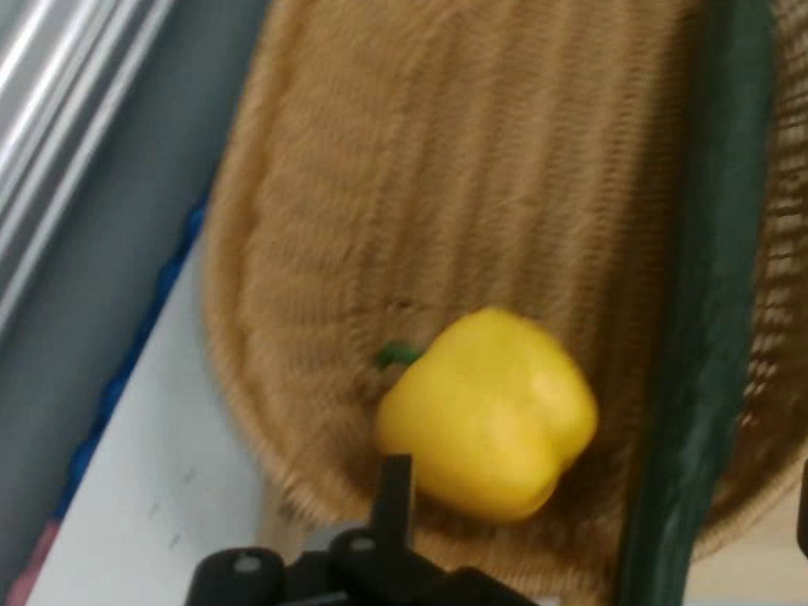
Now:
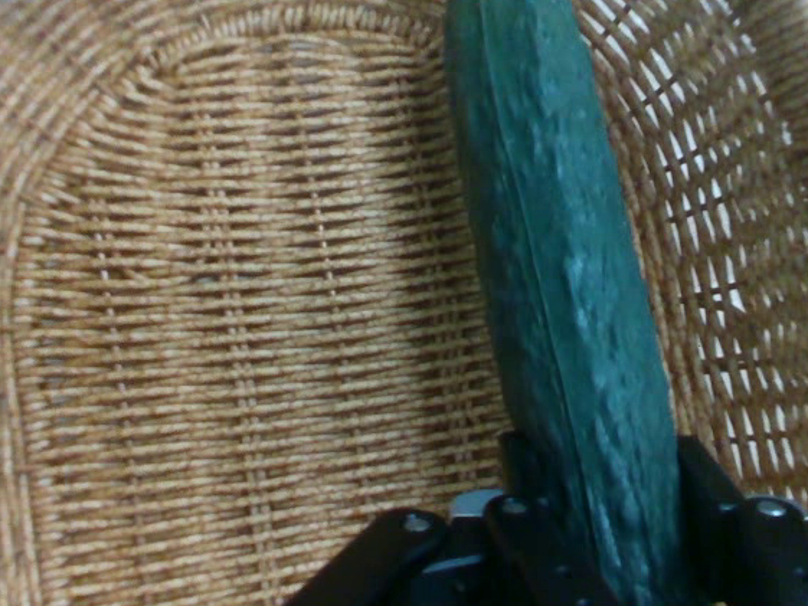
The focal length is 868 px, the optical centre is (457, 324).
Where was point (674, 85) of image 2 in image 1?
out of view
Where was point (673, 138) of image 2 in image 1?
[804, 78]
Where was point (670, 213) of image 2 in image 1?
[787, 122]
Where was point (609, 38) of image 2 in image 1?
[787, 14]
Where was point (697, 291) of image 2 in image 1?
[785, 168]
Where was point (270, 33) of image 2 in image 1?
out of view
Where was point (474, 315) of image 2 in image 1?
[647, 150]
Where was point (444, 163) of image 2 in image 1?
[663, 63]
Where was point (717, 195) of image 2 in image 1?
out of view
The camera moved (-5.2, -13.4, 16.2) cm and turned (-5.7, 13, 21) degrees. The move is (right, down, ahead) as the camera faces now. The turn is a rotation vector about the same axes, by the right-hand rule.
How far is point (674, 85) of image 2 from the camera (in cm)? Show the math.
Match in image 1: out of view, so can't triangulate
Depth ≈ 24.3 cm
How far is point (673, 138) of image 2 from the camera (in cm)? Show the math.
Match in image 1: (804, 78)
Lens distortion: small
With the camera's turn undone = (804, 78) rotated by (5.7, -13, -21) degrees = (481, -75)
Parallax in y = -75 - 138 = -213 px
Pixels from centre = -75 - 324 = -399 px
Depth = (focal length × move down - pixels from centre × move ahead) / parallax = (868 × (-13.4) - (-399) × 16.2) / (-213) = (-11631.2 - (-6463.8)) / (-213) = -5167.4 / (-213) = 24.3 cm
